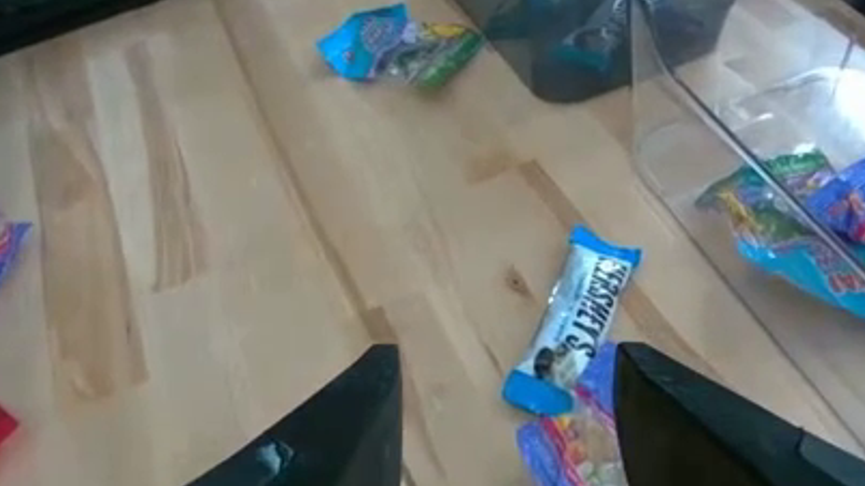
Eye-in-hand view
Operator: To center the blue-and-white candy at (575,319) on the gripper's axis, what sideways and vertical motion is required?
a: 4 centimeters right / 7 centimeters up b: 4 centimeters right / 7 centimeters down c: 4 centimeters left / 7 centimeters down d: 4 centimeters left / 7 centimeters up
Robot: b
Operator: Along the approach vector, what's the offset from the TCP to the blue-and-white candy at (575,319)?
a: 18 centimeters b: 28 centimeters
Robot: a
